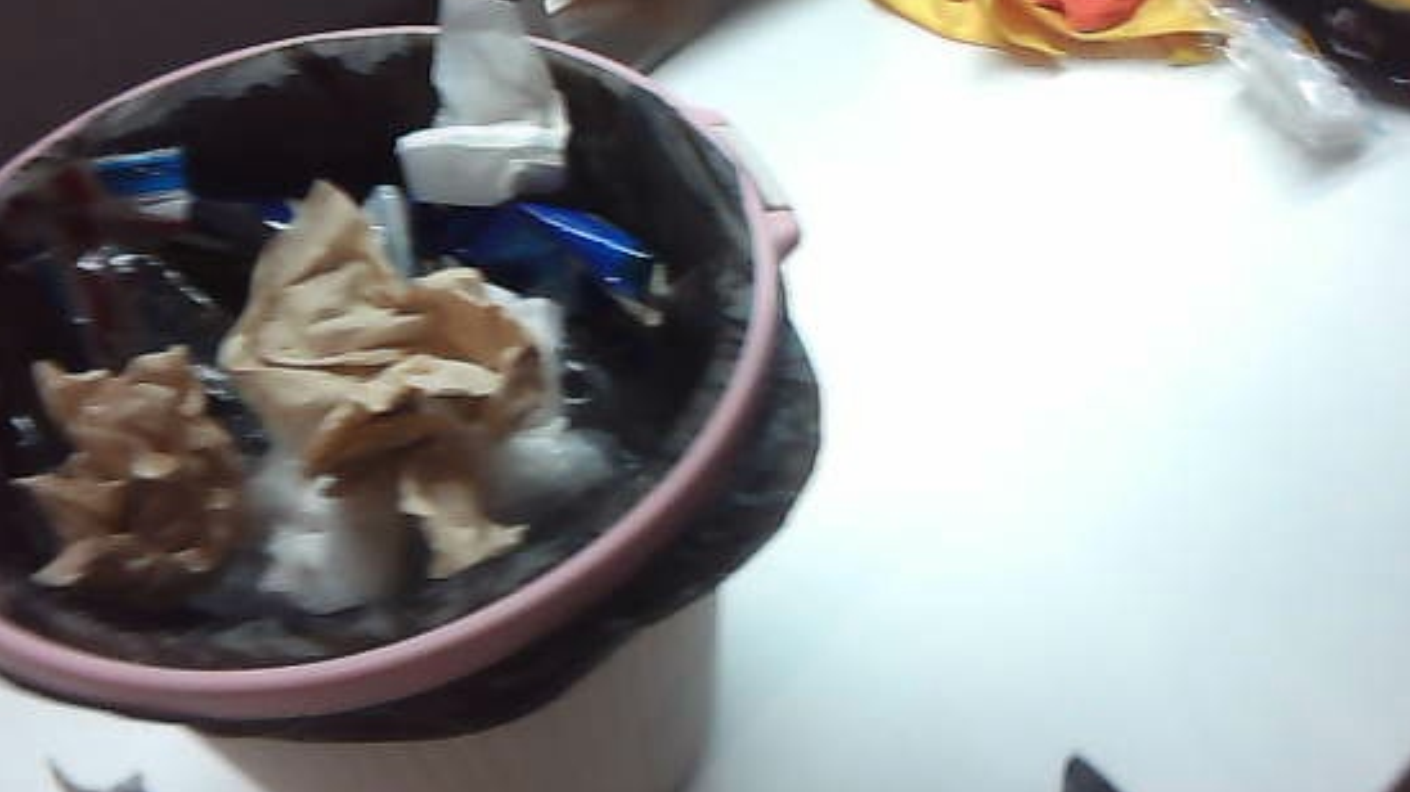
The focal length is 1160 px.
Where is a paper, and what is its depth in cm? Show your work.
Pixel: (142, 507)
Opposite edges: (118, 372), (144, 597)
Apparent span = sqrt((144 - 118)**2 + (597 - 372)**2) = 226 px
True span ~ 5.4 cm
Distance = focal length * true span / apparent span = 1160 * 5.4 / 226 = 27.7 cm
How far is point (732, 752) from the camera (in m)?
0.506
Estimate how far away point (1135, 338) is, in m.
0.644
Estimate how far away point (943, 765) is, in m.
0.497
